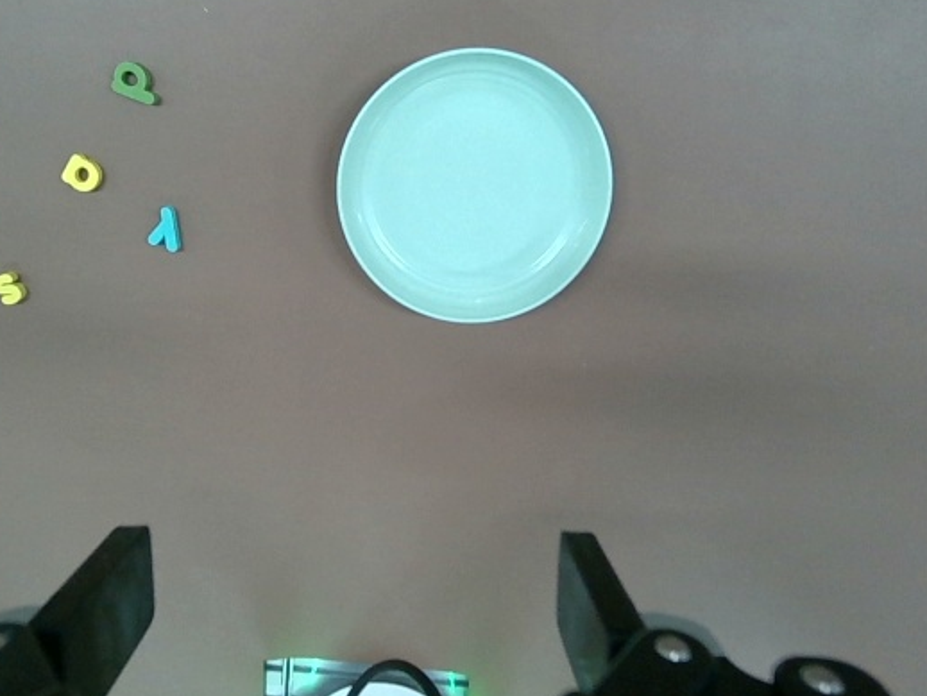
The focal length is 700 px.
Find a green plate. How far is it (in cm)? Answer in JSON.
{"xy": [475, 185], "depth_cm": 52.0}
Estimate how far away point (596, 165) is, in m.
0.50
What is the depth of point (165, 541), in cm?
62.9
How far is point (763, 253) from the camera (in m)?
0.54
